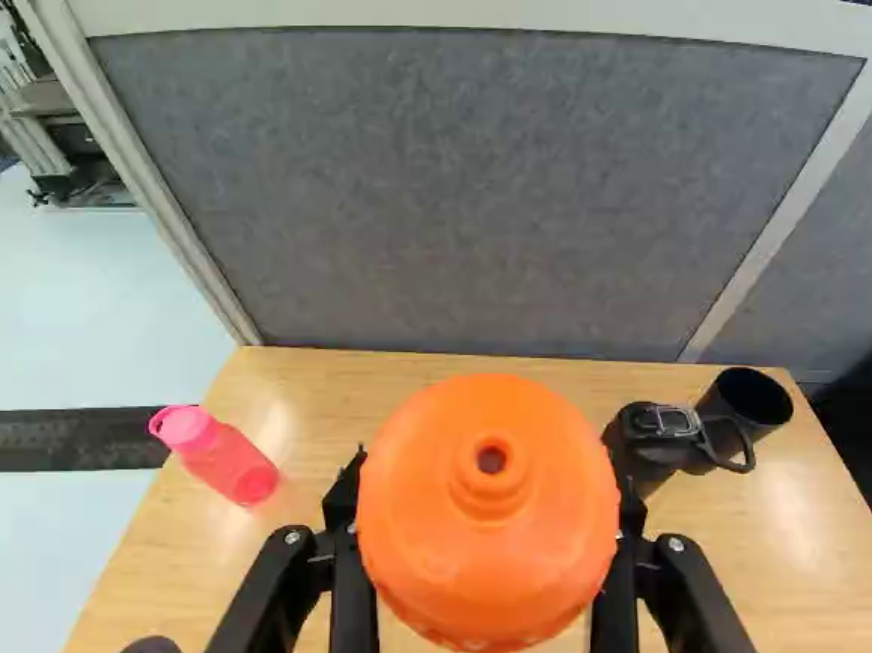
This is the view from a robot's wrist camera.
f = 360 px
i need the depth for the pink bottle located at x=210, y=447
[A] 0.276 meters
[B] 0.130 meters
[C] 0.404 meters
[D] 0.189 meters
[C] 0.404 meters
How much is the distance from the pink bottle located at x=210, y=447 to the black cup located at x=746, y=399?
[A] 0.676 meters
[B] 2.324 meters
[C] 0.364 meters
[D] 1.253 meters
[A] 0.676 meters
Check the length of the pink bottle located at x=210, y=447.
[A] 0.361 meters
[B] 0.170 meters
[B] 0.170 meters
